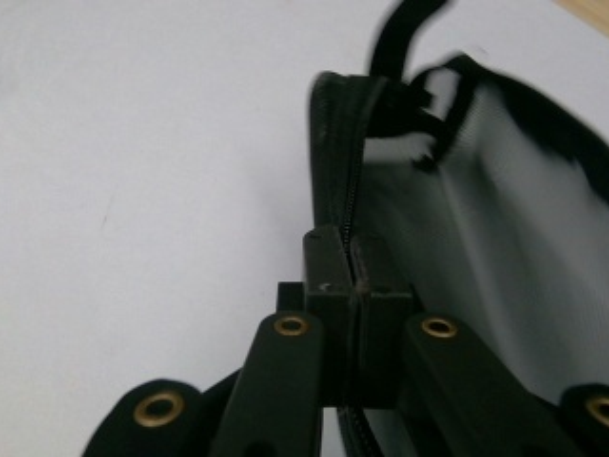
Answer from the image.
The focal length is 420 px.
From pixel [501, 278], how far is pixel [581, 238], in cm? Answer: Best guess: 4.2cm.
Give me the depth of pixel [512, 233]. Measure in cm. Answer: Estimated at 18.8cm.
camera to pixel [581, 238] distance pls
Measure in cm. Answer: 18.4cm from the camera.
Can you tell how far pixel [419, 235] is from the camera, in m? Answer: Roughly 0.190m from the viewpoint.
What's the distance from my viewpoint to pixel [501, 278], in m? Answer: It's roughly 0.180m from the lens.
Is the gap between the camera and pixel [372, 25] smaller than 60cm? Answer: yes
